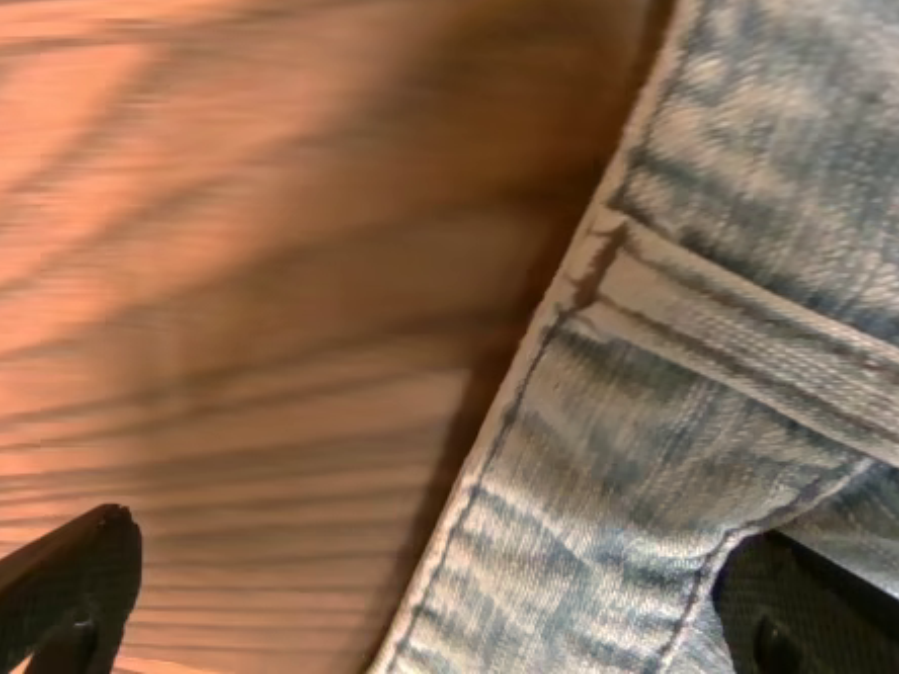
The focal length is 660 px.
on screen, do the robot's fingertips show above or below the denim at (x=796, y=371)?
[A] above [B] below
B
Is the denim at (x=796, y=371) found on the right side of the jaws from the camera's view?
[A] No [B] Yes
B
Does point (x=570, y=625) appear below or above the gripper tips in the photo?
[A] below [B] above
A
